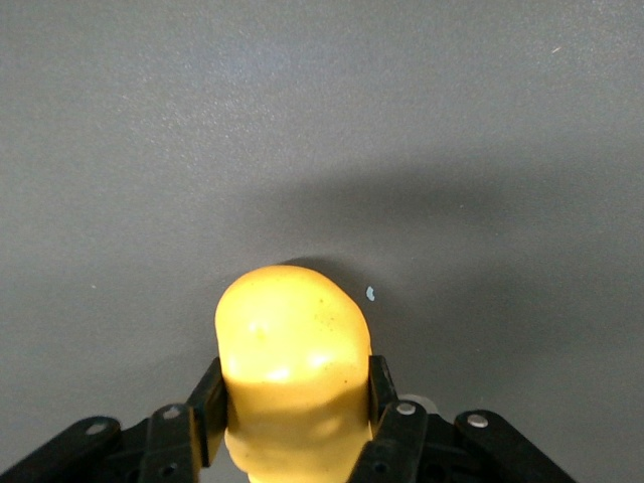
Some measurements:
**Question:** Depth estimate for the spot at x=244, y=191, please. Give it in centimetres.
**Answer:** 16.5 cm.

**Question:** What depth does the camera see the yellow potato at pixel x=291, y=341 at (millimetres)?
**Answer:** 131 mm.

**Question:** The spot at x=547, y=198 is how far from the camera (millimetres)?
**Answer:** 162 mm.

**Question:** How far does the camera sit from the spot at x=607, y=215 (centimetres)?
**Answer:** 16.3 cm.

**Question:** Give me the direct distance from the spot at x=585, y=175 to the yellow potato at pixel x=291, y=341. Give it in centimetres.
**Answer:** 13.7 cm.

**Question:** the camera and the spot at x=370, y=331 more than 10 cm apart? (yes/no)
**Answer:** Yes.

